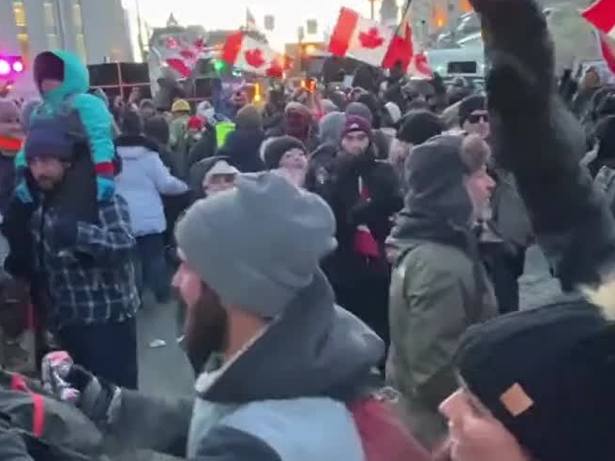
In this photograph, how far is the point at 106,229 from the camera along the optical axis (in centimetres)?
389

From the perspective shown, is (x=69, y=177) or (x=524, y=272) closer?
(x=69, y=177)

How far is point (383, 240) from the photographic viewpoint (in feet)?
16.8

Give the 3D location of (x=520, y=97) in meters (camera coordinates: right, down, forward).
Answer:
(0.62, -0.39, 2.20)

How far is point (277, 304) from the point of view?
171 centimetres

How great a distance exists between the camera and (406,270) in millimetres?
3082

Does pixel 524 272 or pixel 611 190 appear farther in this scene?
pixel 524 272

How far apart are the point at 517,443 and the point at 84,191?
2.98m

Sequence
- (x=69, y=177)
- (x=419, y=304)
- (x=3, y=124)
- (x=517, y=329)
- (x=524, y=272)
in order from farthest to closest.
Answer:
1. (x=524, y=272)
2. (x=3, y=124)
3. (x=69, y=177)
4. (x=419, y=304)
5. (x=517, y=329)

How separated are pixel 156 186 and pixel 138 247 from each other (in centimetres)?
67

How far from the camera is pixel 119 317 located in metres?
4.05

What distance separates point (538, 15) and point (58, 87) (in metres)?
3.19

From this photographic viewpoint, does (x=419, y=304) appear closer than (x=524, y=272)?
Yes

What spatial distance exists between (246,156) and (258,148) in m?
0.15

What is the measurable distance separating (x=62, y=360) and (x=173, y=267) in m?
5.62

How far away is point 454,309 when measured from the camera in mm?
2925

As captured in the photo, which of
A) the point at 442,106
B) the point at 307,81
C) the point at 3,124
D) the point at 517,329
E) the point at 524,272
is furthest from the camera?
the point at 307,81

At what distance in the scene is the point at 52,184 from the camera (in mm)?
3842

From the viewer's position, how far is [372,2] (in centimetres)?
2193

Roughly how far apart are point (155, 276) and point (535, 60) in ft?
17.7

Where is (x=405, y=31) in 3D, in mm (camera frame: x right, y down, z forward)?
(1688, -3453, 12974)

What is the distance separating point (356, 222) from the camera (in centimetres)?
512

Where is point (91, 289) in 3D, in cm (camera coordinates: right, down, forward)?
(-115, 31, 393)
